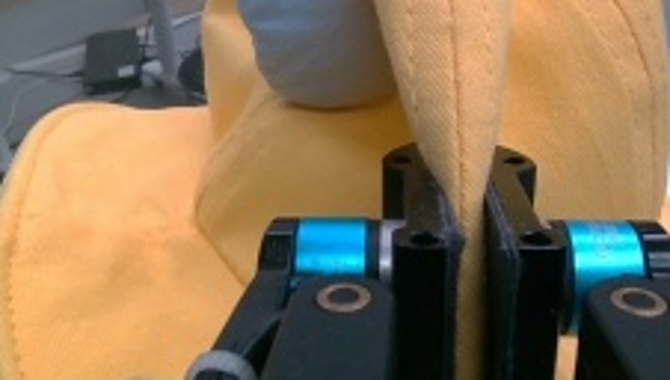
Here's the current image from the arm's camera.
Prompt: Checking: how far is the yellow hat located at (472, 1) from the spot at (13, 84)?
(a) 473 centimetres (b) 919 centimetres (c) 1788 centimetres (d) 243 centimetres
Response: d

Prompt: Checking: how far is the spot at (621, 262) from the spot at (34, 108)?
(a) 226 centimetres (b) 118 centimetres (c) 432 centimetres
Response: a

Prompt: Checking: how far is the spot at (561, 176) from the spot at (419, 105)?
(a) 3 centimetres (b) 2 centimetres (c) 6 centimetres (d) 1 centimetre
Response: c

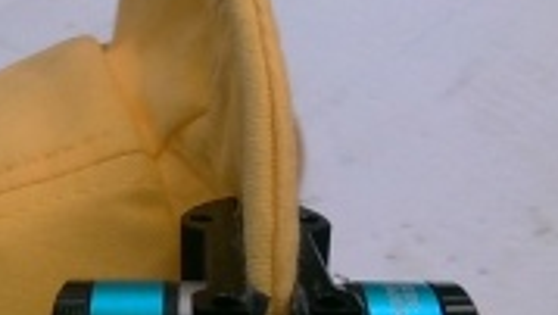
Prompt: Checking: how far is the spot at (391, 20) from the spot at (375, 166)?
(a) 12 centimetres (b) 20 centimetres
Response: a

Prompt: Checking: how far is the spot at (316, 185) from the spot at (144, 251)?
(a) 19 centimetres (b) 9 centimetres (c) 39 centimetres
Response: a

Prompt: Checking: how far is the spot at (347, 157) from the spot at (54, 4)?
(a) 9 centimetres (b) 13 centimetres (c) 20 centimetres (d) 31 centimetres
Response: c

